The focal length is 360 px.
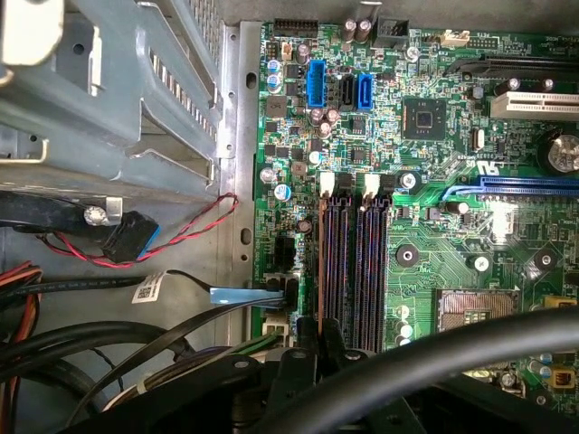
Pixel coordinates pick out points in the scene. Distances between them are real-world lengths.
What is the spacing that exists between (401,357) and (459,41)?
179 mm

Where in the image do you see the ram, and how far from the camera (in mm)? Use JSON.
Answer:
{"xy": [321, 262], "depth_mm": 178}

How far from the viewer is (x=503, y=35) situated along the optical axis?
18.6 centimetres

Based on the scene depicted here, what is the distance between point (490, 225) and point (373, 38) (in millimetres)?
115

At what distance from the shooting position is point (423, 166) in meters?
0.186

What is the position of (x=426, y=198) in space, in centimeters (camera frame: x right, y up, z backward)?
(7.1, 1.2, -18.6)

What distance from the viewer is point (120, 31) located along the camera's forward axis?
0.227 feet

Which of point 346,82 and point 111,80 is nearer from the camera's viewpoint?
point 111,80

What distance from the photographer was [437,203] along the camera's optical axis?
0.612 ft

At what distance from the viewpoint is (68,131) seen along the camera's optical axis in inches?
2.23

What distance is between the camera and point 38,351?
0.135 meters

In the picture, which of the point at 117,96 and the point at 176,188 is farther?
the point at 176,188

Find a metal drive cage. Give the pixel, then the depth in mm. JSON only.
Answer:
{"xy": [118, 89], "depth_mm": 67}

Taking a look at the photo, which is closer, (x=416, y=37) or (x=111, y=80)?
(x=111, y=80)

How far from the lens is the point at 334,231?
0.179 m

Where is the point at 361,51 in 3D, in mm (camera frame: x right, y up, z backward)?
(37, 87, -184)

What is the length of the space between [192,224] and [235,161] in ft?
0.137

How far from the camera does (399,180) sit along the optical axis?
18.5 centimetres

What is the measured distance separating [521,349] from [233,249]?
0.153 meters
